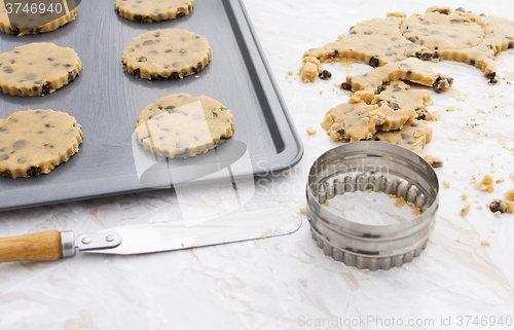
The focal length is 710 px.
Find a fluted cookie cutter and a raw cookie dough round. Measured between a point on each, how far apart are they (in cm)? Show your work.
Fluted cookie cutter: pixel (375, 178), depth ≈ 42.4 cm
Raw cookie dough round: pixel (183, 125), depth ≈ 46.6 cm
Gap in the image plane ≈ 12.4 cm
Depth gap = 46.6 - 42.4 = 4.2 cm
Total distance = sqrt(gap in the image plane^2 + depth gap^2) = sqrt(12.4^2 + 4.2^2) = 13.1 cm
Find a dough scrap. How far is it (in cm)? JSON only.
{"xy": [396, 73], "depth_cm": 51.1}
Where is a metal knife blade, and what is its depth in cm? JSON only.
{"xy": [190, 234], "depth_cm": 40.2}
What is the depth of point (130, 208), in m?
0.422
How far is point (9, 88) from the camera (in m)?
0.504
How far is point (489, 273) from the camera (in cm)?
38.6
